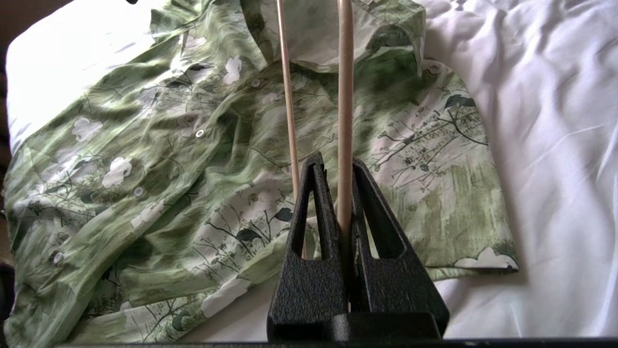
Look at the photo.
Prompt: When you look at this photo, can you tell me which of the two, pixel (88, 150) or pixel (467, 53), is positioned farther away from the camera that took it?
Response: In terms of distance to the camera, between pixel (88, 150) and pixel (467, 53) the larger belongs to pixel (88, 150).

Prompt: the depth at pixel (407, 39)?
Response: The depth of pixel (407, 39) is 32.7 cm.

Prompt: checking depth order, pixel (215, 311) or pixel (63, 296) nearer the camera?
Response: Comparing pixel (215, 311) with pixel (63, 296), the nearer to the camera is pixel (215, 311).

Prompt: In terms of depth, which comes first from the camera: pixel (117, 259) or pixel (481, 314)?
Response: Looking at pixel (117, 259) and pixel (481, 314), the camera sits closer to pixel (481, 314).

Prompt: For the log: distance between pixel (407, 39) and pixel (63, 296)?
Response: The direct distance between pixel (407, 39) and pixel (63, 296) works out to 45.2 cm.

